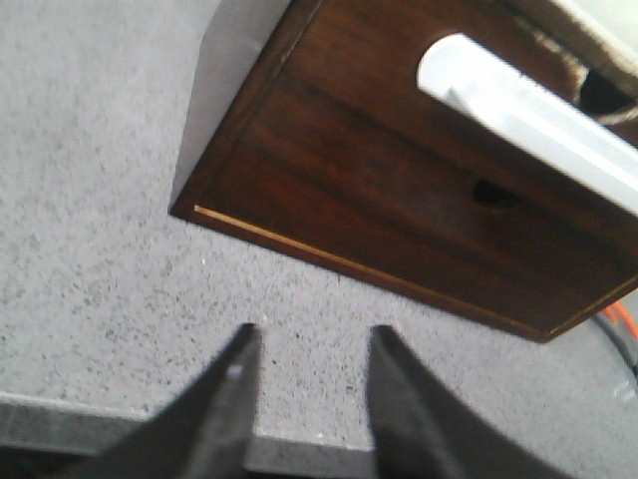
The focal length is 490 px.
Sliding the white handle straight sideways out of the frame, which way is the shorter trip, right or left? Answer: right
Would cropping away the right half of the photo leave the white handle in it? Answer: no
